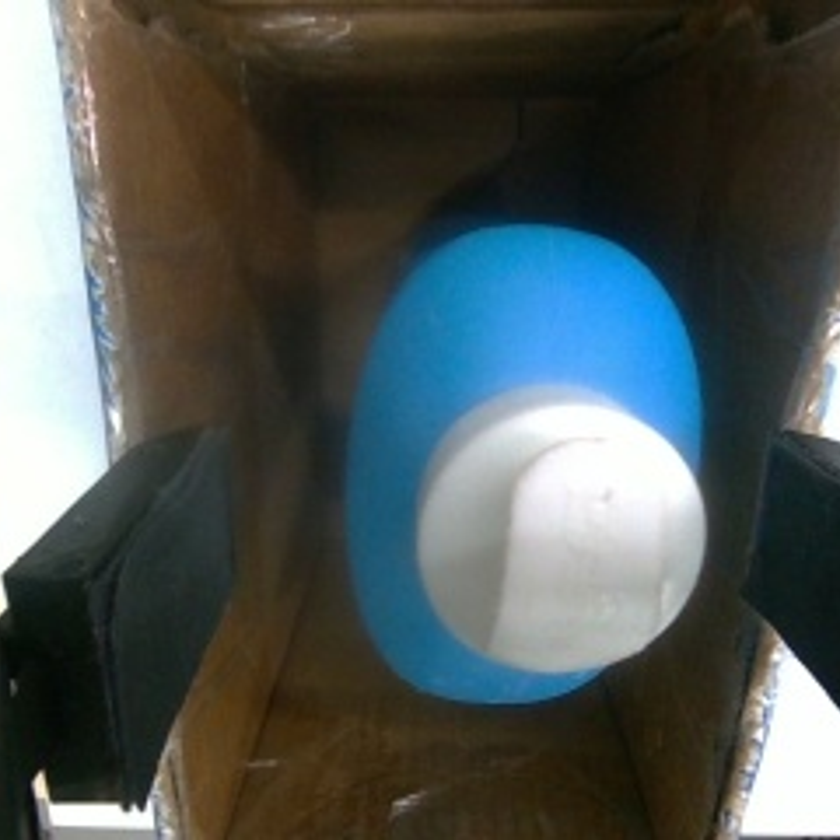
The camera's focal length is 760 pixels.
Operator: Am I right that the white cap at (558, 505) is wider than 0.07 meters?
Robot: No
